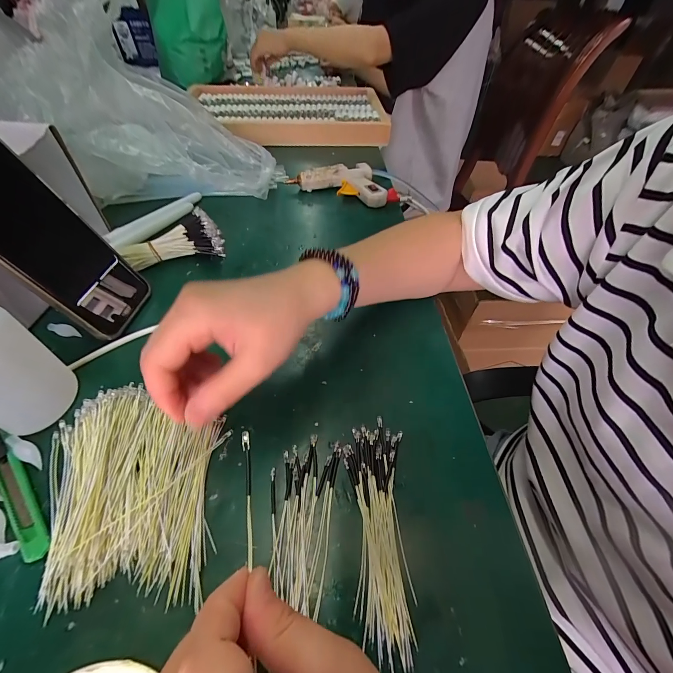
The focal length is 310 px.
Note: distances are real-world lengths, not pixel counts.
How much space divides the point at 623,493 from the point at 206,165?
0.541 meters

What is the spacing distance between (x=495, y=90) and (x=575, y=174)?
44.15 inches

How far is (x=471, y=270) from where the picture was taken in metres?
0.292

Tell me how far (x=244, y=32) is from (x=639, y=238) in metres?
1.387

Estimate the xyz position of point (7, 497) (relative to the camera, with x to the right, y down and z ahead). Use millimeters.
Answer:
(-209, 103, 198)

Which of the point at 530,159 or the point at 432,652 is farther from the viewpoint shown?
the point at 530,159

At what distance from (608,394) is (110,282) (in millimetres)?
415

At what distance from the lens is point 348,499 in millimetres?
204

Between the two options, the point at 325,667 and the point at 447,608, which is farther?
the point at 447,608

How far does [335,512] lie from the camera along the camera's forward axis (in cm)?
20.0

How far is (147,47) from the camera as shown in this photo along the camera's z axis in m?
0.882

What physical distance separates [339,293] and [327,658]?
182 millimetres

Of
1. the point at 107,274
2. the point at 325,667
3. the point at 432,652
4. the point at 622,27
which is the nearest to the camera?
the point at 325,667

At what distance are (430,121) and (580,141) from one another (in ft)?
6.606

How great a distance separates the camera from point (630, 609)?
0.645 ft

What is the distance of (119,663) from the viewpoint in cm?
14.0

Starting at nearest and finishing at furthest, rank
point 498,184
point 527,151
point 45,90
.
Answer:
point 45,90 → point 527,151 → point 498,184

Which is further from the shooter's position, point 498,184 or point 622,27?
point 498,184

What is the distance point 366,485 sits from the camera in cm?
20.8

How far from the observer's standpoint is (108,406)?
0.225 meters

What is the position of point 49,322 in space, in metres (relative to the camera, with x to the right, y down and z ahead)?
(-0.268, -0.013, 0.289)

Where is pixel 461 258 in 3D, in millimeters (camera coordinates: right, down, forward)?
(121, -75, 300)

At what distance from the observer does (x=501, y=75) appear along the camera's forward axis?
3.122 ft
